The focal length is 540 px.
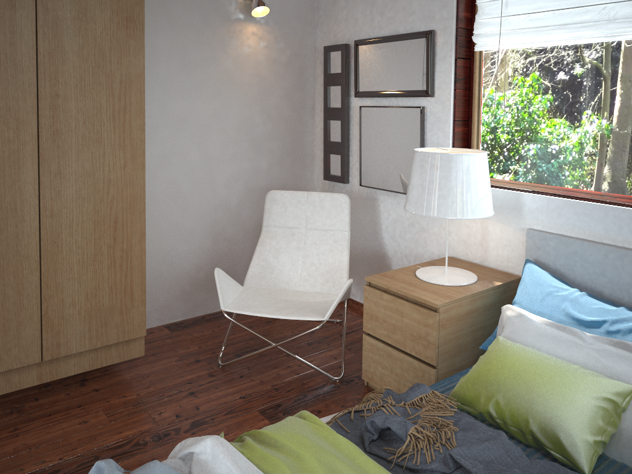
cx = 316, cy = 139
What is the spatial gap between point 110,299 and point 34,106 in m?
0.89

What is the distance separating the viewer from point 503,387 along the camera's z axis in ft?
5.48

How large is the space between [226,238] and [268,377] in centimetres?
103

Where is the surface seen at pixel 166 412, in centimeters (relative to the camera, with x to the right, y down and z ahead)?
(-63, 115, 227)

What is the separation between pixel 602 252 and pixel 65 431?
2272mm

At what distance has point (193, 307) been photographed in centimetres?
328

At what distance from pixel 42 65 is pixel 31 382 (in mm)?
1310

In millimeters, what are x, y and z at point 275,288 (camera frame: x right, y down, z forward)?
(-224, 826, 2982)

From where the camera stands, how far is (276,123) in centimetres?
357

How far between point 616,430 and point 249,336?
6.41 ft

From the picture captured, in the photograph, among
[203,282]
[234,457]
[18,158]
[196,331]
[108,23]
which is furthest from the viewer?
[203,282]

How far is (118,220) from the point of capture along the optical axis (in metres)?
2.38

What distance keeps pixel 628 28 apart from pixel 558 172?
0.70 metres

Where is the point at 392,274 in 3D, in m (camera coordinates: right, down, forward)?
(0.36, 0.63, 2.52)

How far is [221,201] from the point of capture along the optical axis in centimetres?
336

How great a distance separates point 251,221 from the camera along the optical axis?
350cm

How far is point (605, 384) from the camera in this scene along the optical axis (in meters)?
1.58

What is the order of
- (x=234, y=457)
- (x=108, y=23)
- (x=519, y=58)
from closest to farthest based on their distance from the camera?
(x=234, y=457) < (x=108, y=23) < (x=519, y=58)

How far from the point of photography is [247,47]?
341cm

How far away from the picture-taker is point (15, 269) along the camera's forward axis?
7.02 ft

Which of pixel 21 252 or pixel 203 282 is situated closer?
pixel 21 252

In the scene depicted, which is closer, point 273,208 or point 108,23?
point 108,23

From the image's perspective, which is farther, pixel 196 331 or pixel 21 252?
pixel 196 331
